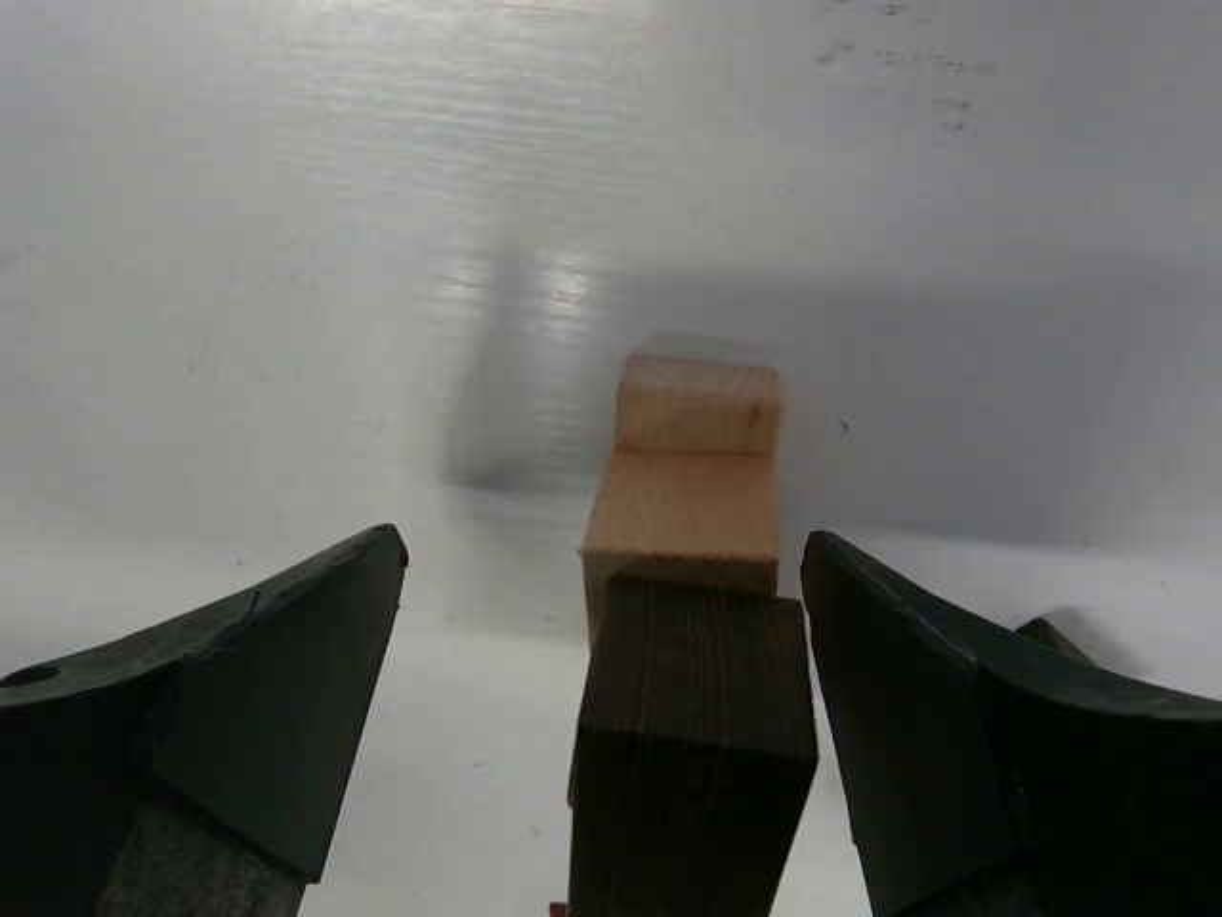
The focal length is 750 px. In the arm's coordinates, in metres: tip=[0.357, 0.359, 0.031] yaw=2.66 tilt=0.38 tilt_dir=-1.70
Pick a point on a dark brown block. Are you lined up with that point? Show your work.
Dark brown block: pixel (694, 763)
Where the gripper would land: (599, 547)
Gap right in the picture ≈ 0.023 m
Gap up in the picture ≈ 0.008 m (as if seen from straight overhead; perspective puts the point's pixel below the landing spot)
Picture right, in the arm's axes = (cos(yaw), sin(yaw)) = (cos(2.66), sin(2.66)) = (-0.886, 0.463)
Picture up, in the arm's axes = (-sin(yaw), cos(yaw)) = (-0.463, -0.886)
Move = gap right × picture right + gap up × picture up = 0.023 × (-0.886, 0.463) + 0.008 × (-0.463, -0.886) = (-0.024, 0.004) m
Target = tip + move = (0.357, 0.359) + (-0.024, 0.004) = (0.333, 0.363) m
Length of the move = √((-0.024)² + 0.004²) = 0.024 m
Lined up (within 0.02 m)? 0.024 ≥ 0.02, so no
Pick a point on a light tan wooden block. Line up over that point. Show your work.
Light tan wooden block: pixel (676, 405)
Where the gripper would land: (599, 547)
Gap right in the picture ≈ 0.014 m
Gap up in the picture ≈ 0.029 m
Picture right, in the arm's axes = (cos(yaw), sin(yaw)) = (cos(2.66), sin(2.66)) = (-0.886, 0.463)
Picture up, in the arm's axes = (-sin(yaw), cos(yaw)) = (-0.463, -0.886)
Move = gap right × picture right + gap up × picture up = 0.014 × (-0.886, 0.463) + 0.029 × (-0.463, -0.886) = (-0.026, -0.019) m
Target = tip + move = (0.357, 0.359) + (-0.026, -0.019) = (0.331, 0.340) m
Length of the move = √((-0.026)² + (-0.019)²) = 0.032 m
Lined up to begin with (within 0.02 m)? 0.032 ≥ 0.02, so no
